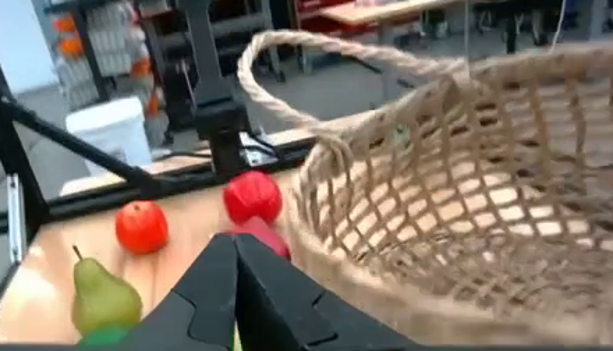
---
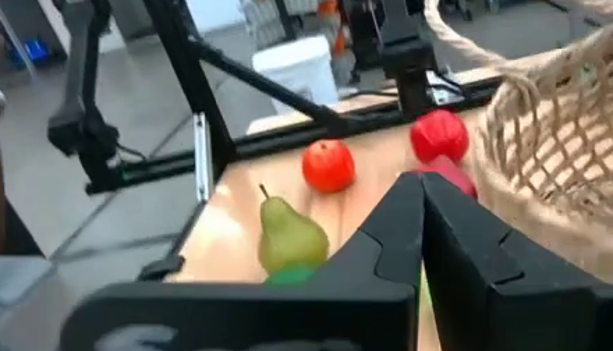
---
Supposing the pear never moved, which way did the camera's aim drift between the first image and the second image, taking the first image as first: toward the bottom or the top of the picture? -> the bottom
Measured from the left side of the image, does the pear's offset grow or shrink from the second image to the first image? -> shrink
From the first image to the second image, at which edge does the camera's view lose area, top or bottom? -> top
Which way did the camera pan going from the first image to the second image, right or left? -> left
